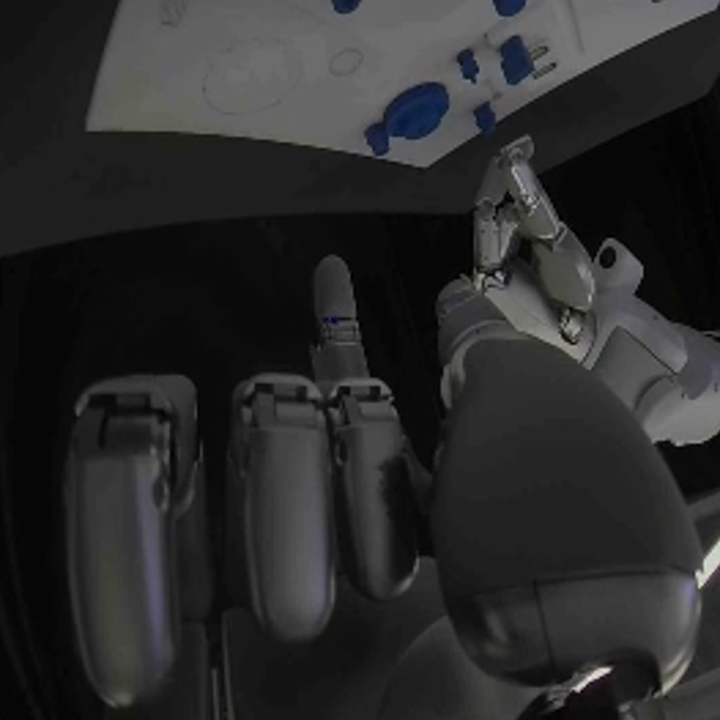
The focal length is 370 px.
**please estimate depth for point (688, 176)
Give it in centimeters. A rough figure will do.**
100 centimeters

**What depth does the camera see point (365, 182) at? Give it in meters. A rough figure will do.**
0.44 meters

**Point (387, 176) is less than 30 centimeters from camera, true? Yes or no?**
no

